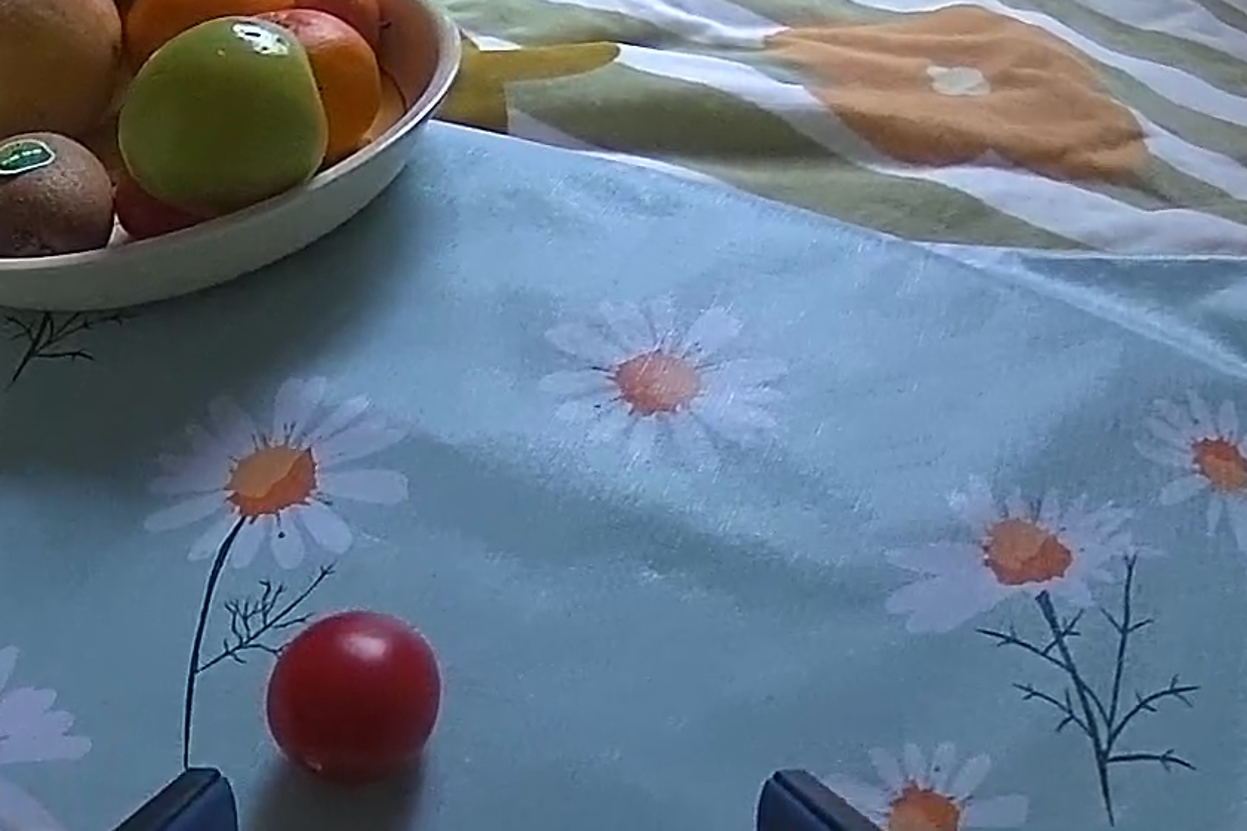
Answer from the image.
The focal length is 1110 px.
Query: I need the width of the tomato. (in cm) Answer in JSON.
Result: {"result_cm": 3.2}
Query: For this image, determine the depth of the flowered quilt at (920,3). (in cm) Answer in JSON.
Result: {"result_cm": 79.2}
